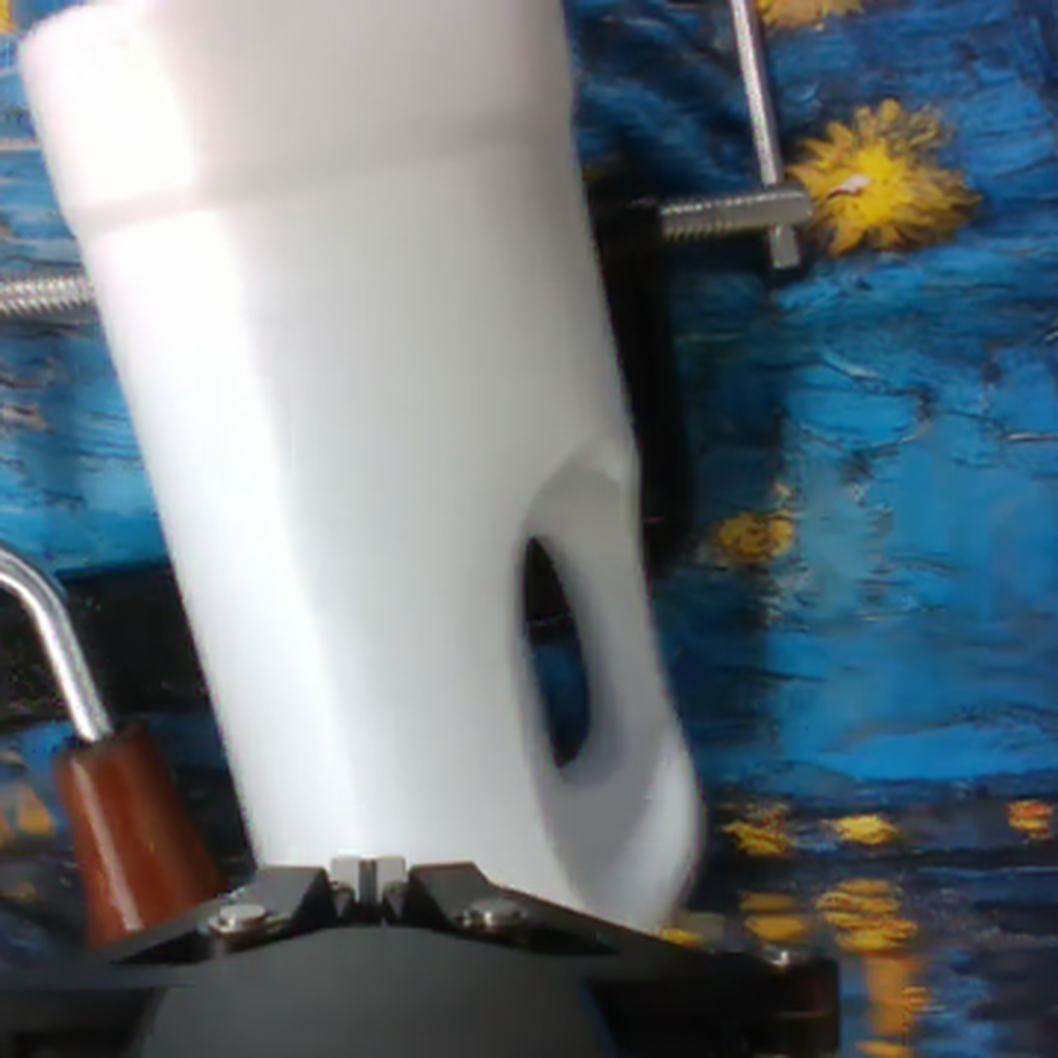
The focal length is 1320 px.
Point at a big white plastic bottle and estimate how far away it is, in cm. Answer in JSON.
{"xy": [315, 174], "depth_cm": 25.6}
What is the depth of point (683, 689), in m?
0.392
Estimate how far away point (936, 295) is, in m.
0.389
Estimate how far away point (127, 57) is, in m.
0.258
